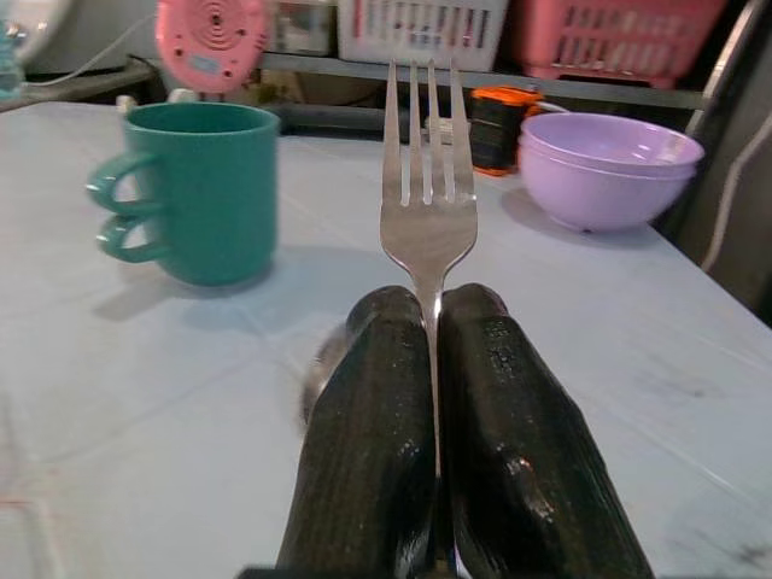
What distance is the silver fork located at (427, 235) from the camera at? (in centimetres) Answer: Its depth is about 11.5 cm.
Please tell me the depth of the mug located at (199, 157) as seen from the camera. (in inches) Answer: It's roughly 9.2 in from the lens.
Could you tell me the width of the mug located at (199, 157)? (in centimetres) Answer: 8.9 cm or so.
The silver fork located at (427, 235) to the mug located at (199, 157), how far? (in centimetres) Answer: 16.2 cm or so.
